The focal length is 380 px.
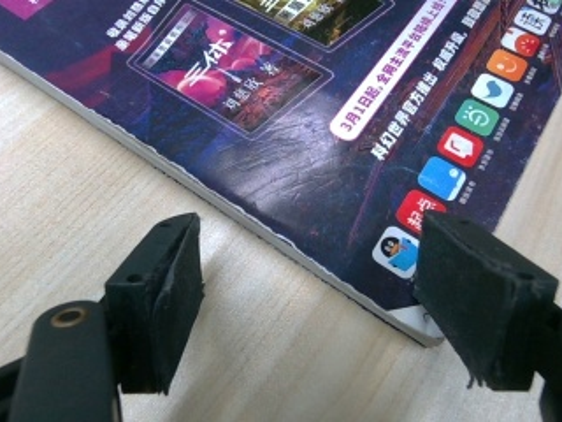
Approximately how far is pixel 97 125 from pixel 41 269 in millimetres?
51

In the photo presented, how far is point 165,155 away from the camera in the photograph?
4.72 inches

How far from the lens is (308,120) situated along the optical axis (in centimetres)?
12.8

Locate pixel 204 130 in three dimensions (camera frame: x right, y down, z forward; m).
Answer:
(-0.025, -0.026, 0.125)

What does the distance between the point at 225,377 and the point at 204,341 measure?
1.1 cm

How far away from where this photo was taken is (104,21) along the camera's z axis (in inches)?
5.66

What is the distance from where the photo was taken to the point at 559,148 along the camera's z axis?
13.5 centimetres

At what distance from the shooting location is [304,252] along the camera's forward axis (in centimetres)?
10.8

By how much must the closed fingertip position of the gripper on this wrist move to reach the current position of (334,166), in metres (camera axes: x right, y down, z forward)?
(0.008, -0.022, 0.007)

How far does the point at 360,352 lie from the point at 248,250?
43 mm

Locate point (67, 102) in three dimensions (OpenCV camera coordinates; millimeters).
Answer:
(-74, -38, 132)

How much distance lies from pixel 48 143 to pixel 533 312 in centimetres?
14.5

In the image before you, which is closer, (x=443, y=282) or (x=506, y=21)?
(x=443, y=282)

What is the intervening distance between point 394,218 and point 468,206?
0.078 feet

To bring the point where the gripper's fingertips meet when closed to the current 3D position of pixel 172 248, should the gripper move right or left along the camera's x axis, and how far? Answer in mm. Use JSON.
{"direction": "left", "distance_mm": 31}

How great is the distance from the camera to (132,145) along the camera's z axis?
12.5cm

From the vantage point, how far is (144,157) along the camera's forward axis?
0.413 feet

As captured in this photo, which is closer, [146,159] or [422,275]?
[422,275]

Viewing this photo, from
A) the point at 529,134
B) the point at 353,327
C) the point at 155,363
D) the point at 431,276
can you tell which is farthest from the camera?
the point at 529,134

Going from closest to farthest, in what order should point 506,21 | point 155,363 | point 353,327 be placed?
point 155,363 → point 353,327 → point 506,21

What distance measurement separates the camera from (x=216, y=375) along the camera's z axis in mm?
101

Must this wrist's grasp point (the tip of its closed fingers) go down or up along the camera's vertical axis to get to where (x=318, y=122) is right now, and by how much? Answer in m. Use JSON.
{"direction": "up", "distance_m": 0.037}

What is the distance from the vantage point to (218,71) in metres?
0.136

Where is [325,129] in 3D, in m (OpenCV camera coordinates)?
(0.015, -0.027, 0.127)

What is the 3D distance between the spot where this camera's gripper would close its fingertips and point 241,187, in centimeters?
2.6

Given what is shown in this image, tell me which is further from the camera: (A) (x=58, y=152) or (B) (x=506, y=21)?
(B) (x=506, y=21)

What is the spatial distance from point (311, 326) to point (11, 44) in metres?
0.143
